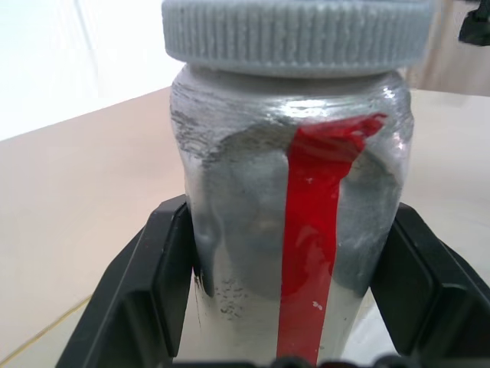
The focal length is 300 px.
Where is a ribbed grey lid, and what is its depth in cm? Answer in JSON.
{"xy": [294, 34], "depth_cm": 5.2}
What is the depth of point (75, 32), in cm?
53.1
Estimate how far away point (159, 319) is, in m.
0.06
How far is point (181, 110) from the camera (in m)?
0.06
